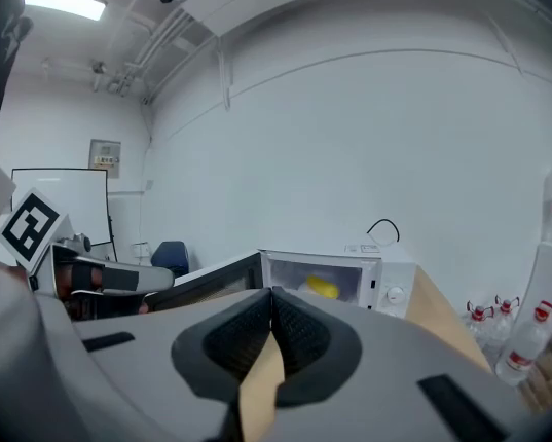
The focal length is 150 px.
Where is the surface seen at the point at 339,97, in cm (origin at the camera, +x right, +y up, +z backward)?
(37.8, 71.8, -70.9)

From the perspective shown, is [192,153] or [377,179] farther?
[192,153]

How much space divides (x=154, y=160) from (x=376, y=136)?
2.43 m

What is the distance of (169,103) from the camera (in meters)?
1.46

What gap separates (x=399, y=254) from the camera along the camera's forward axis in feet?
1.03

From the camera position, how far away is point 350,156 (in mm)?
749

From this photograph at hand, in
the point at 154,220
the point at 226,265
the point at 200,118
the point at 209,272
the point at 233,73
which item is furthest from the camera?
the point at 154,220

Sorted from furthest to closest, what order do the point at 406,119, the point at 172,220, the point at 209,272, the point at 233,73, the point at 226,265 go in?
the point at 172,220
the point at 233,73
the point at 406,119
the point at 226,265
the point at 209,272

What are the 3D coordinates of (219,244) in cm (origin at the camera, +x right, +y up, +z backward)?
(-46.8, -19.6, -124.3)

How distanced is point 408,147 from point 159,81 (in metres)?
2.77

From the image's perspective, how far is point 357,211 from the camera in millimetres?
773

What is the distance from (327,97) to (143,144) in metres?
2.42

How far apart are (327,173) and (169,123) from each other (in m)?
1.97

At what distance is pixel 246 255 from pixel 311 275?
0.30 metres

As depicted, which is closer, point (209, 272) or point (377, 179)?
point (209, 272)

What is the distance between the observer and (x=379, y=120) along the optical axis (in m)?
0.64

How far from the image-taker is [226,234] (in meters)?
1.19

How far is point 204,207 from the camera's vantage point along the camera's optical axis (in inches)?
50.25

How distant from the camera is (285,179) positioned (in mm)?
926

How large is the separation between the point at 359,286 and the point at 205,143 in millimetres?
1471

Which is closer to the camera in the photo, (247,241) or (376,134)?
(376,134)

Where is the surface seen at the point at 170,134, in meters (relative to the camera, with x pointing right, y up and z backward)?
(-1.273, 1.022, -1.468)

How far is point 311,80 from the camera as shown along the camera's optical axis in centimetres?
75.6
